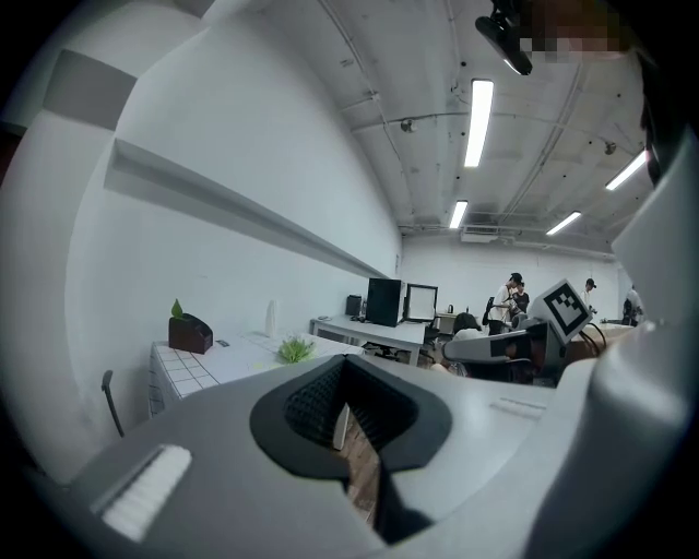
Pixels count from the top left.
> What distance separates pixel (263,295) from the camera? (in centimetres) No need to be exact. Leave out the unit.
105
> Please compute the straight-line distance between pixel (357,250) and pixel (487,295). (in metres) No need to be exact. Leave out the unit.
4.35
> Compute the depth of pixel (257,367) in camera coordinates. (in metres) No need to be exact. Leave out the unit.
0.49
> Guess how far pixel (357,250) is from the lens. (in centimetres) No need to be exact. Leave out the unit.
201
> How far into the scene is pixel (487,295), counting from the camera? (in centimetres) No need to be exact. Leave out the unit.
380
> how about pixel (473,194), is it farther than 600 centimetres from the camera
no
